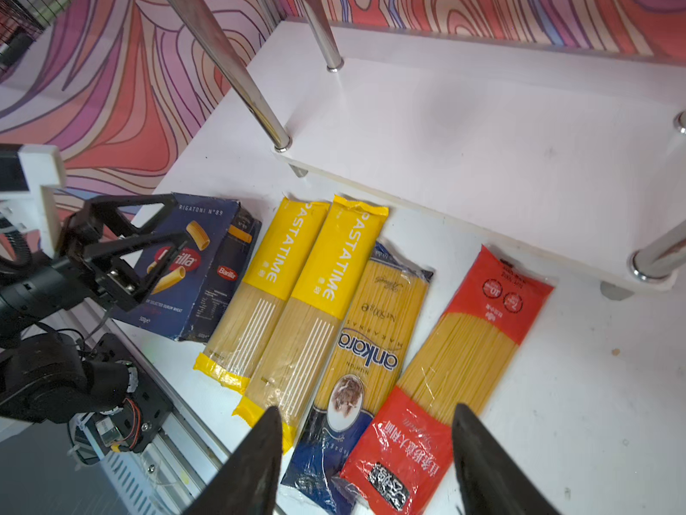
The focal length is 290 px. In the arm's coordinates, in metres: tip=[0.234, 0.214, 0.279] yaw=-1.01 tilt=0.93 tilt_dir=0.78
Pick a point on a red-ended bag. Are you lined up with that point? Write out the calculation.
Red-ended bag: at (470, 339)
Spot straight below the gripper: (420, 406)
Gap right in the image: about 0.059 m
Gap up in the image: about 0.061 m
Image right, in the arm's axes = (cos(yaw), sin(yaw)) = (cos(-1.01), sin(-1.01)) = (0.532, -0.847)
Image up, in the arm's axes = (-sin(yaw), cos(yaw)) = (0.847, 0.532)
Move = gap right * image right + gap up * image up = 0.059 * (0.532, -0.847) + 0.061 * (0.847, 0.532) = (0.083, -0.018) m
Goal = tip + move = (0.234, 0.214) + (0.083, -0.018) = (0.317, 0.196) m
Length of the move = sqrt(0.083^2 + (-0.018)^2) = 0.085 m
Lined up (within 0.02 m)? 0.085 >= 0.02, so no
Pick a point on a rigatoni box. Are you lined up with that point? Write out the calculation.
Rigatoni box: at (189, 266)
Spot straight below the gripper: (420, 406)
Gap right in the image: about -0.304 m
Gap up in the image: about 0.167 m
Image right, in the arm's axes = (cos(yaw), sin(yaw)) = (cos(-1.01), sin(-1.01)) = (0.532, -0.847)
Image up, in the arm's axes = (-sin(yaw), cos(yaw)) = (0.847, 0.532)
Move = gap right * image right + gap up * image up = -0.304 * (0.532, -0.847) + 0.167 * (0.847, 0.532) = (-0.020, 0.346) m
Goal = tip + move = (0.234, 0.214) + (-0.020, 0.346) = (0.214, 0.560) m
Length of the move = sqrt((-0.020)^2 + 0.346^2) = 0.347 m
Lined up (within 0.02 m)? 0.347 >= 0.02, so no
